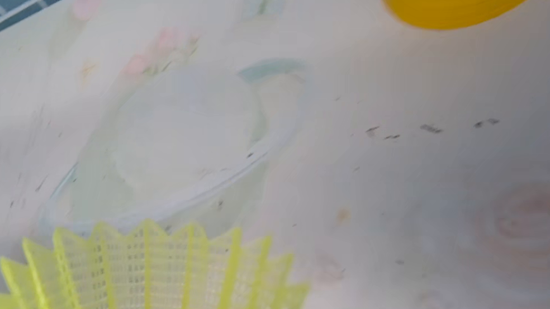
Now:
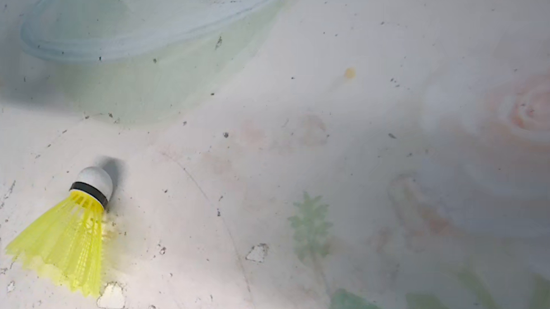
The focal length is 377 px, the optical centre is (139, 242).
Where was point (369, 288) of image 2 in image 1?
out of view
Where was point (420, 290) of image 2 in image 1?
out of view
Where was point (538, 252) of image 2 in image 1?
out of view
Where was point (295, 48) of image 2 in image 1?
[288, 199]
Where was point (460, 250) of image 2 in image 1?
out of view
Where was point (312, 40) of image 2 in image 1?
[301, 190]
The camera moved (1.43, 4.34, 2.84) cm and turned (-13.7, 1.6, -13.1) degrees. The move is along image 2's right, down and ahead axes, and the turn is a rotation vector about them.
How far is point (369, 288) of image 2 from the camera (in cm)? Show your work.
In image 1: out of view, so can't triangulate
Depth ≈ 19.0 cm
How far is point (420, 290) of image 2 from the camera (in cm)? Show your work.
In image 1: out of view, so can't triangulate
Depth ≈ 18.1 cm
